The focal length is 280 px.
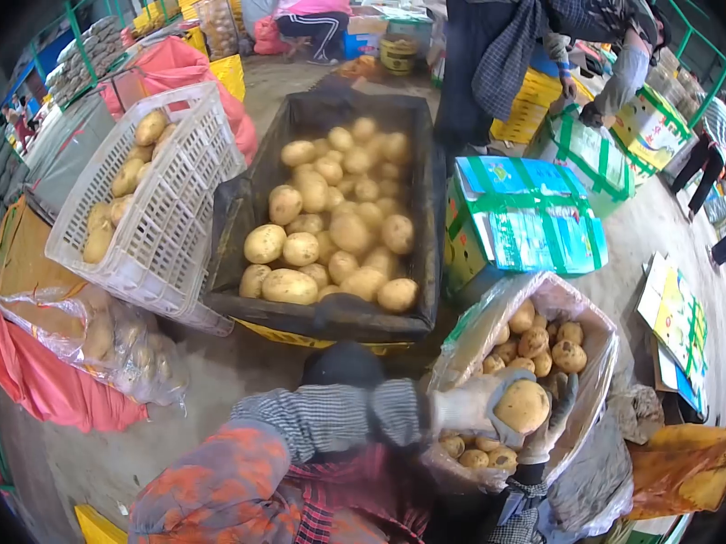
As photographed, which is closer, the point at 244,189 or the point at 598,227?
the point at 244,189

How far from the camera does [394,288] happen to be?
44.9 cm

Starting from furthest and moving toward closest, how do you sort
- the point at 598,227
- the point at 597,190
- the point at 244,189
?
the point at 597,190 > the point at 598,227 > the point at 244,189

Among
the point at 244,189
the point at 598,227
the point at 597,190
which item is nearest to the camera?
the point at 244,189

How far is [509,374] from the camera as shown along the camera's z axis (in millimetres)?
315

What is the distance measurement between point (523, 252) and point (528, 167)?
31.3 cm

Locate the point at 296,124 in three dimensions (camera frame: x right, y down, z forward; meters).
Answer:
(-0.188, -0.413, 0.691)

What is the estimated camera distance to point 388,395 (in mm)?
305

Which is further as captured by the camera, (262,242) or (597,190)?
(597,190)

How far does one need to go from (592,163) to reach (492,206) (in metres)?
0.573

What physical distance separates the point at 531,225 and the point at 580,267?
0.581ft

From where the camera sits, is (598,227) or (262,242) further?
(598,227)

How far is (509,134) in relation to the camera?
3.588ft

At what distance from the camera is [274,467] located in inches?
8.72

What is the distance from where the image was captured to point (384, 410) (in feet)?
0.981

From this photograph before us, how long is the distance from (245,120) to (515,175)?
1.031 m

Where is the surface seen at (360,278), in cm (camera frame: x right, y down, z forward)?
(-0.5, 1.2, 47.8)

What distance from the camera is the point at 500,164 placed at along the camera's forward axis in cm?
66.6

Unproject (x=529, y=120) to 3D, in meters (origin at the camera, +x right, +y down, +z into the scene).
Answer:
(0.764, -0.708, 0.984)

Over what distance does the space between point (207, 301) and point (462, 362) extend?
48.5cm

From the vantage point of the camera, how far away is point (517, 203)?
1.979 feet

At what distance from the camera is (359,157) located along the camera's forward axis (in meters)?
0.654

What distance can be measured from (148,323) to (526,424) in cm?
91.3
